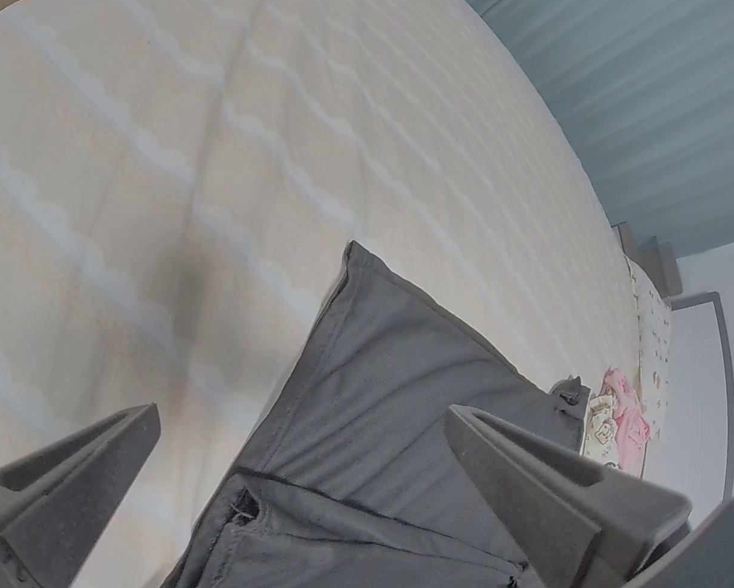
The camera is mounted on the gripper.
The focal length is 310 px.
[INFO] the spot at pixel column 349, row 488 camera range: 19.7 cm
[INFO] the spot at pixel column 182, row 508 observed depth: 13.4 cm
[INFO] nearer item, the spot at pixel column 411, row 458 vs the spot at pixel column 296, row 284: The spot at pixel column 296, row 284
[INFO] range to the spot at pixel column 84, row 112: 12.0 cm
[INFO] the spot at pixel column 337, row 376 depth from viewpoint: 20.7 cm
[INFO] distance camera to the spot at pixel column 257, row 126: 20.5 cm
